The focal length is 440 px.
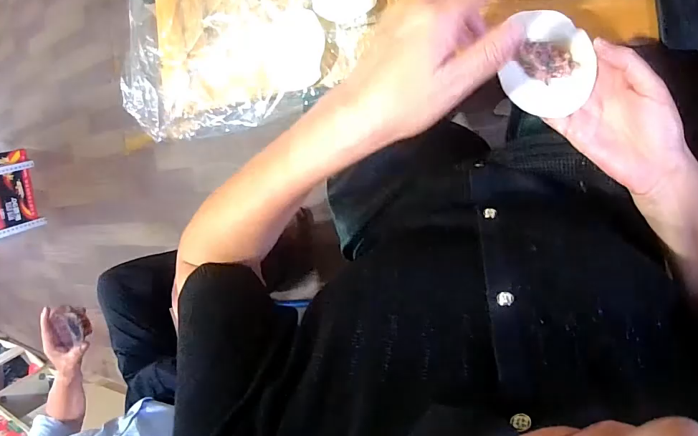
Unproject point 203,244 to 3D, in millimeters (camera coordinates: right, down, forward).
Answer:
(-120, 23, 351)

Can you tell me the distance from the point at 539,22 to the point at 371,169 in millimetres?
293

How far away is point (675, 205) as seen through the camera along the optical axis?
0.272m

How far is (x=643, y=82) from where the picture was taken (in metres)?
0.243

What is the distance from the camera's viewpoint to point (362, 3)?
390 millimetres

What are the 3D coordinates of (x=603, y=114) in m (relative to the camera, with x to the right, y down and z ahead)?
(0.194, -0.075, 0.289)

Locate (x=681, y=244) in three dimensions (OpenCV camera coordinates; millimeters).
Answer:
(272, 29, 288)

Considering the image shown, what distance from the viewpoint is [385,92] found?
0.814 feet

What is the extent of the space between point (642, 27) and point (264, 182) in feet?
1.179

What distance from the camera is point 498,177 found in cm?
38.7

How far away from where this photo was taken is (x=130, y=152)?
5.001 feet

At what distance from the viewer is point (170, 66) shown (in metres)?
0.501

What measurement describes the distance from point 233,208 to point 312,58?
0.189 meters

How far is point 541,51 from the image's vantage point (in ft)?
0.934

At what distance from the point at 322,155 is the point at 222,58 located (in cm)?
27.1

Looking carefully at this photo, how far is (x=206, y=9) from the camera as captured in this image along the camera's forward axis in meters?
0.460

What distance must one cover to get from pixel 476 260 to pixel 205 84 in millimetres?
369
